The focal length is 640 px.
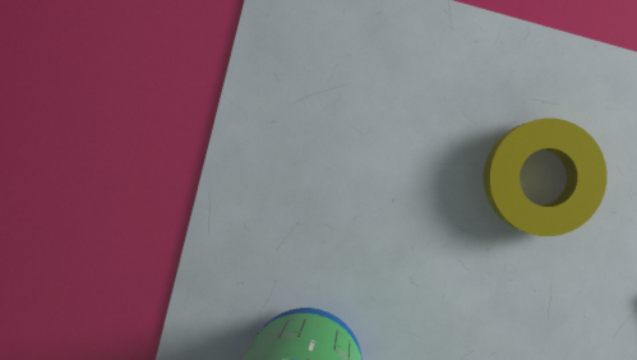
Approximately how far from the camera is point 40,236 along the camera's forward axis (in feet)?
1.247

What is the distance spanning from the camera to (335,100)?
1.204ft

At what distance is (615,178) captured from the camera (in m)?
0.357

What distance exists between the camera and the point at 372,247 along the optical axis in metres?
0.366

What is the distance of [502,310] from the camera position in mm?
361

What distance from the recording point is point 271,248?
1.212 feet

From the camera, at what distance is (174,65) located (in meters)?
0.375

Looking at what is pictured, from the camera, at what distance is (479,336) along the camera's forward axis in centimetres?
36.2

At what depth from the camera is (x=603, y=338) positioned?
1.171 feet
